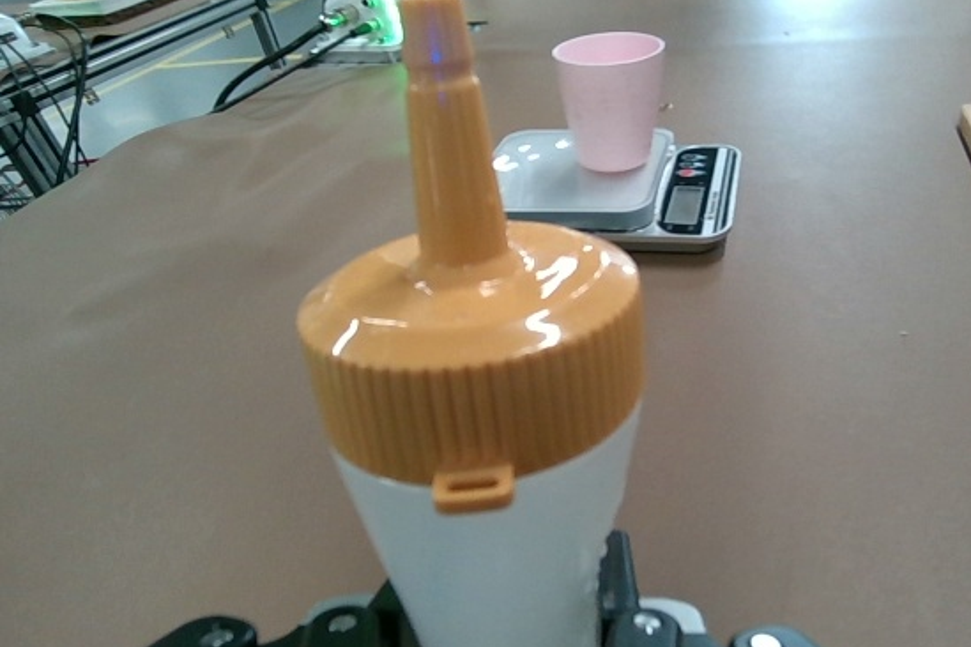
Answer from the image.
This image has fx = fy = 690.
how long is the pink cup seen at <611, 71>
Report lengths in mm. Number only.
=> 101
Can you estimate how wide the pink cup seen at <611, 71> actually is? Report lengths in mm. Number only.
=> 67
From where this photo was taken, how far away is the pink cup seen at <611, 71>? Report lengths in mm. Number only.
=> 444
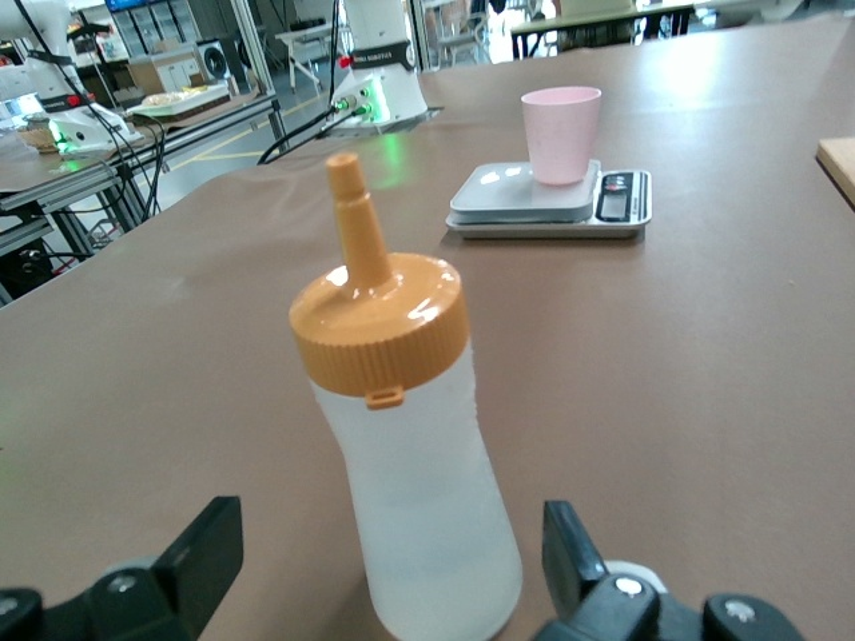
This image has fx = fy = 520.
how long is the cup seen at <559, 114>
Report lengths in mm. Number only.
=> 101
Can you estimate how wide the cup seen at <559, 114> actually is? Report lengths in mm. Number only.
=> 67
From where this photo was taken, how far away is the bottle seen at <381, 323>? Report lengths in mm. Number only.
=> 137
